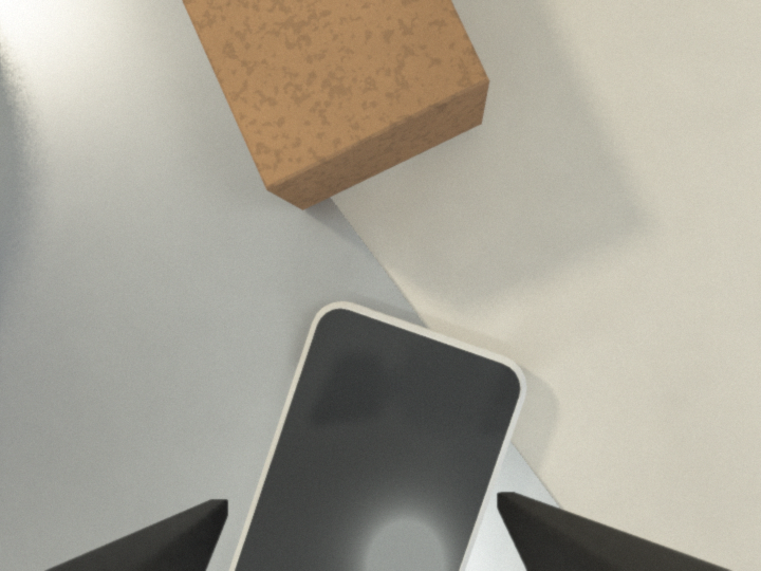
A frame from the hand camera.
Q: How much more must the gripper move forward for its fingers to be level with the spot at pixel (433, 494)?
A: 3.9 centimeters
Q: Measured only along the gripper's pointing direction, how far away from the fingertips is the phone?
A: 4.2 centimeters
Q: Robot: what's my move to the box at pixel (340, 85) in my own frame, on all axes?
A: 0.6 centimeters left, then 10.3 centimeters up, then 1.2 centimeters forward
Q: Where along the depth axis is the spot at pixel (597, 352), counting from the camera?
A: 18.3 centimeters
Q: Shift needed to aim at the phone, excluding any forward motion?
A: 0.6 centimeters right, then 0.1 centimeters up
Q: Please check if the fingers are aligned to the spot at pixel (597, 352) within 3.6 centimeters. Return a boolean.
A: false
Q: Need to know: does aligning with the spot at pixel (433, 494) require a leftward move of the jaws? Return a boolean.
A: false
